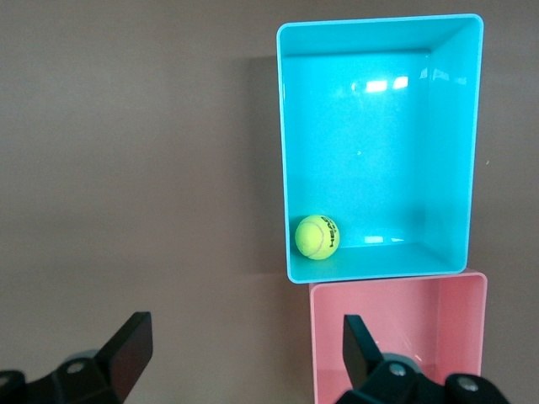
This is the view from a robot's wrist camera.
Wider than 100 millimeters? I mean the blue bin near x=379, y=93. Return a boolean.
True
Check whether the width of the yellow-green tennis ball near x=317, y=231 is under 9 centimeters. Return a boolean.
True
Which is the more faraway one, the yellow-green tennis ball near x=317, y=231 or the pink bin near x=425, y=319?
The pink bin
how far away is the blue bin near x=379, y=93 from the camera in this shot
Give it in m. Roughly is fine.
0.48 meters
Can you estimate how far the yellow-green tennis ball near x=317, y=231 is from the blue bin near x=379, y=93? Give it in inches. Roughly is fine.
9 inches
